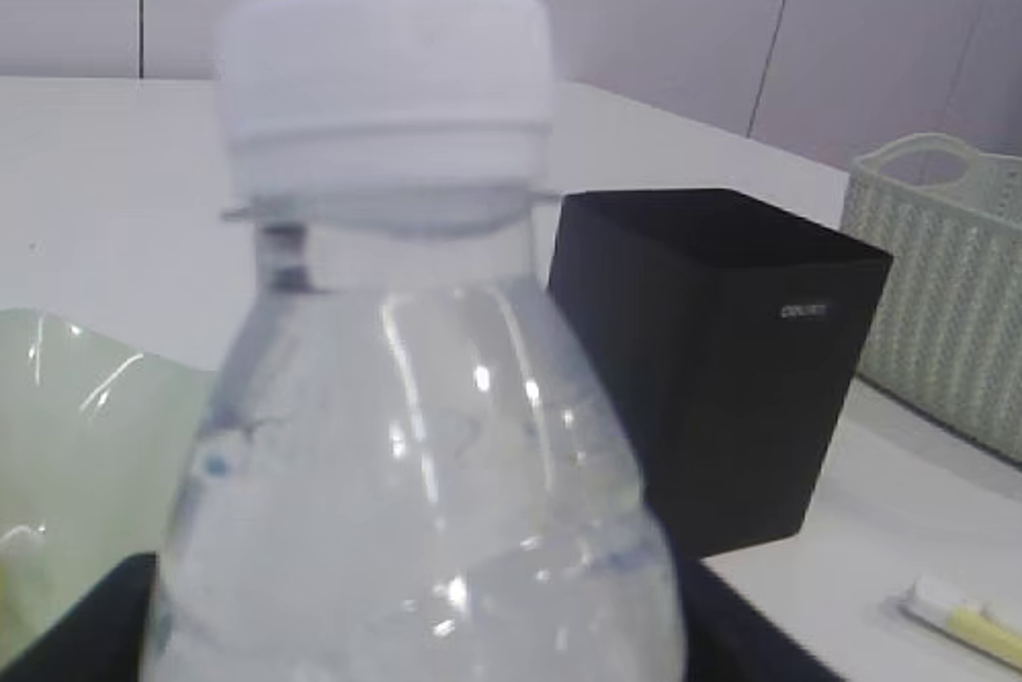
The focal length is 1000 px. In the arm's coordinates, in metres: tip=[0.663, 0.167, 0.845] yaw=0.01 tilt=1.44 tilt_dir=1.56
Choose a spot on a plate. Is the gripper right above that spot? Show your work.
Plate: pixel (62, 386)
Where the gripper would land: (408, 636)
Offset right in the picture: about -0.091 m
Offset up in the picture: about 0.173 m
Picture right, in the arm's axes = (cos(yaw), sin(yaw)) = (cos(0.01), sin(0.01)) = (1.000, 0.010)
Picture up, in the arm's axes = (-sin(yaw), cos(yaw)) = (-0.010, 1.000)
Move = offset right * picture right + offset up * picture up = -0.091 * (1.000, 0.010) + 0.173 * (-0.010, 1.000) = (-0.093, 0.172) m
New position = tip + move = (0.663, 0.167) + (-0.093, 0.172) = (0.570, 0.339) m
Distance to move = sqrt((-0.093)^2 + 0.172^2) = 0.196 m
Lined up (within 0.02 m)? 0.196 >= 0.02, so no
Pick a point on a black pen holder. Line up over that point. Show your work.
Black pen holder: pixel (717, 361)
Where the gripper would land: (408, 636)
Offset right in the picture: about 0.099 m
Offset up in the picture: about 0.171 m
Picture right, in the arm's axes = (cos(yaw), sin(yaw)) = (cos(0.01), sin(0.01)) = (1.000, 0.010)
Picture up, in the arm's axes = (-sin(yaw), cos(yaw)) = (-0.010, 1.000)
Move = offset right * picture right + offset up * picture up = 0.099 * (1.000, 0.010) + 0.171 * (-0.010, 1.000) = (0.097, 0.172) m
New position = tip + move = (0.663, 0.167) + (0.097, 0.172) = (0.760, 0.339) m
Distance to move = sqrt(0.097^2 + 0.172^2) = 0.197 m
Lined up already (within 0.02 m)? 0.197 >= 0.02, so no
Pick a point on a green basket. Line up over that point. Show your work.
Green basket: pixel (965, 279)
Where the gripper would land: (408, 636)
Offset right in the picture: about 0.249 m
Offset up in the picture: about 0.309 m
Picture right, in the arm's axes = (cos(yaw), sin(yaw)) = (cos(0.01), sin(0.01)) = (1.000, 0.010)
Picture up, in the arm's axes = (-sin(yaw), cos(yaw)) = (-0.010, 1.000)
Move = offset right * picture right + offset up * picture up = 0.249 * (1.000, 0.010) + 0.309 * (-0.010, 1.000) = (0.246, 0.311) m
New position = tip + move = (0.663, 0.167) + (0.246, 0.311) = (0.909, 0.478) m
Distance to move = sqrt(0.246^2 + 0.311^2) = 0.397 m
Lined up already (within 0.02 m)? 0.397 >= 0.02, so no
